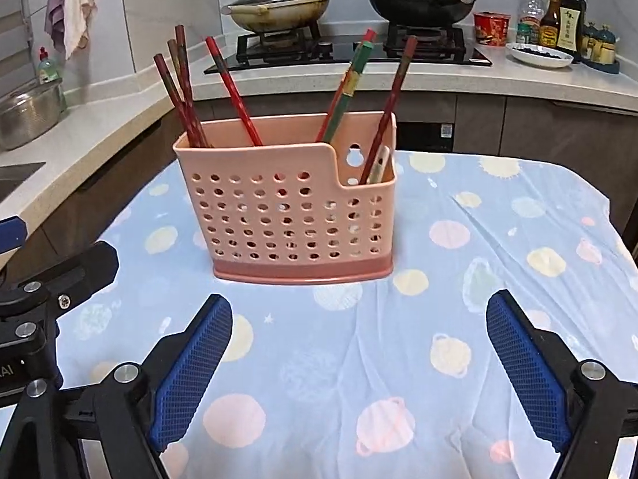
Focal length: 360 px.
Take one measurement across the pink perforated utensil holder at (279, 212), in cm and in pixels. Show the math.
Actual size ≈ 15.8 cm
Edges: (282, 116), (291, 283)
Apparent size = sqrt((291 - 282)^2 + (283 - 116)^2) = 167 px
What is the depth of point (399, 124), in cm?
82.1
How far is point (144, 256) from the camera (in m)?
0.364
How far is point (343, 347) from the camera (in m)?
0.278
